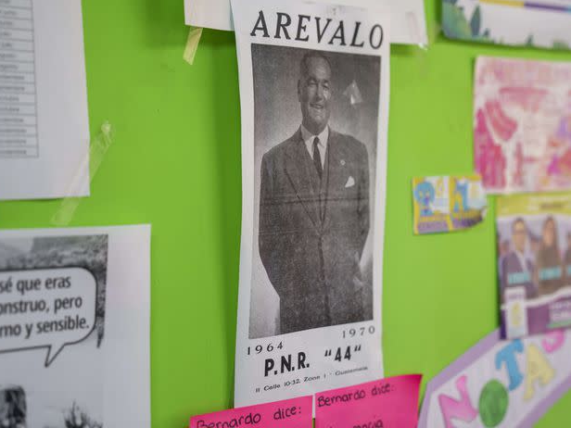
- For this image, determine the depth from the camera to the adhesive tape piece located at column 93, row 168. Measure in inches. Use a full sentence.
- In this image, the depth of the adhesive tape piece located at column 93, row 168 is roughly 24.4 in.
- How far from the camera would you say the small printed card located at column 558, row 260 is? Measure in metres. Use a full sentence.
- Looking through the camera, the small printed card located at column 558, row 260 is about 0.801 m away.
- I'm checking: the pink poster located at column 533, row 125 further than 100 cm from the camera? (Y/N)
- N.
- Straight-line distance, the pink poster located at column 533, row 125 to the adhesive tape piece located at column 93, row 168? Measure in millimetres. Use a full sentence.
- The segment joining the pink poster located at column 533, row 125 and the adhesive tape piece located at column 93, row 168 has a length of 369 mm.
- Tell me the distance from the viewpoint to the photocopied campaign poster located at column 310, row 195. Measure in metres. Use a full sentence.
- From the viewpoint of this photo, the photocopied campaign poster located at column 310, row 195 is 0.679 m away.
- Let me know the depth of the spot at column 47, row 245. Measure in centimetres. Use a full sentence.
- From the lens, the spot at column 47, row 245 is about 60.8 cm away.
